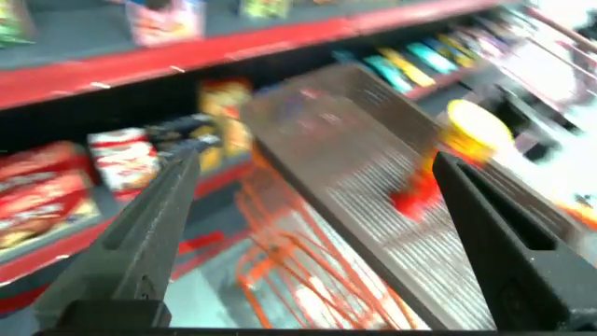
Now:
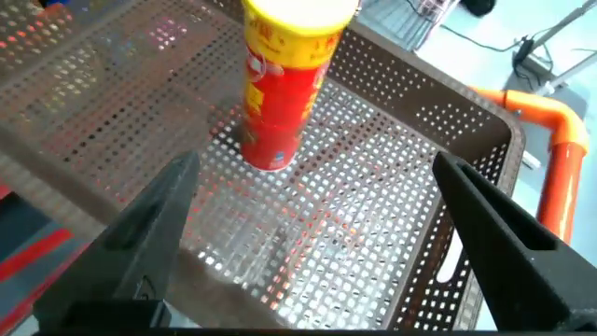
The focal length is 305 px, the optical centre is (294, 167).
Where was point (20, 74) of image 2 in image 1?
[271, 129]
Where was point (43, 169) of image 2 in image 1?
[288, 181]
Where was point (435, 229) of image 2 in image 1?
hidden
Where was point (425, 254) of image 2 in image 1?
hidden
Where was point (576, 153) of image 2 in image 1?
out of view
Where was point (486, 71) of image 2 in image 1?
hidden
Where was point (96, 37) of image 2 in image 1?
[309, 117]
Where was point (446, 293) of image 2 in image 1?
hidden
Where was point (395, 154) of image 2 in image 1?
hidden
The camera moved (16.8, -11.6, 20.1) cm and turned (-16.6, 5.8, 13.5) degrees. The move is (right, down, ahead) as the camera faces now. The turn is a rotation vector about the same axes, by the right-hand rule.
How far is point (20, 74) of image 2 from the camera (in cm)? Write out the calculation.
In image 1: (271, 129)
Lens distortion: small
With the camera's turn undone = (271, 129) rotated by (16.6, -5.8, -13.5) degrees = (216, 44)
Shift in x = 216 - 20 = 196 px
Pixels from centre = 216 - 294 = -78 px
Depth = (focal length * move right - pixels from centre * move ahead) / shift = (305 * 16.8 - (-78) * 20.1) / 196 = (5124 - (-1567.8)) / 196 = 6691.8 / 196 = 34.1 cm
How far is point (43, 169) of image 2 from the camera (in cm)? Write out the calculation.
In image 1: (288, 181)
Lens distortion: small
With the camera's turn undone = (288, 181) rotated by (16.6, -5.8, -13.5) degrees = (249, 96)
Shift in x = 249 - 43 = 206 px
Pixels from centre = 249 - 294 = -45 px
Depth = (focal length * move right - pixels from centre * move ahead) / shift = (305 * 16.8 - (-45) * 20.1) / 206 = (5124 - (-904.5)) / 206 = 6028.5 / 206 = 29.3 cm
